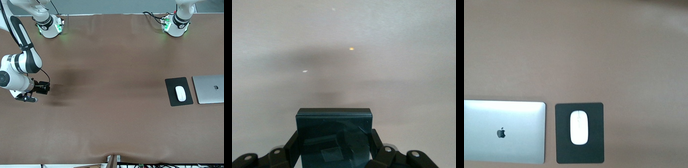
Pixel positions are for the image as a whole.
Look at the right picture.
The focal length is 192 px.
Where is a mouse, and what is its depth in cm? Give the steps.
Location: (579, 127)
Endpoints: (579, 110), (579, 144)
Size in the image = 144 - 110 = 34 px
True size ≈ 11.4 cm
Distance from the camera = focal length × true size / size in the image = 192 × 11.4 / 34 = 64.4 cm
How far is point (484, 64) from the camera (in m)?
0.66
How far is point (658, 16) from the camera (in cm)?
63.2
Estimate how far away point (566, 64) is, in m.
0.65
